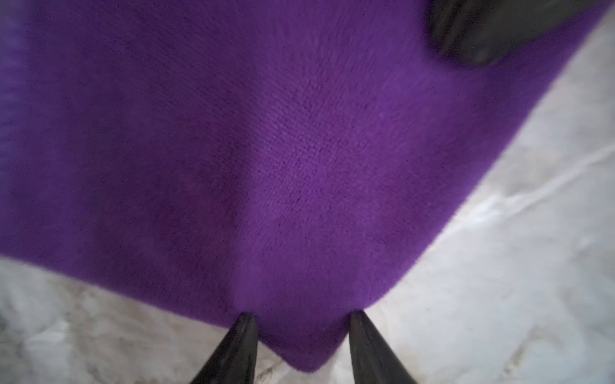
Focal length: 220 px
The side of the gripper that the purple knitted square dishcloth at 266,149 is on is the left.
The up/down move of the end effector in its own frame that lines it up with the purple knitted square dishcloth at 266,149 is 7 cm up.
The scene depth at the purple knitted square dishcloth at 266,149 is 8 cm.
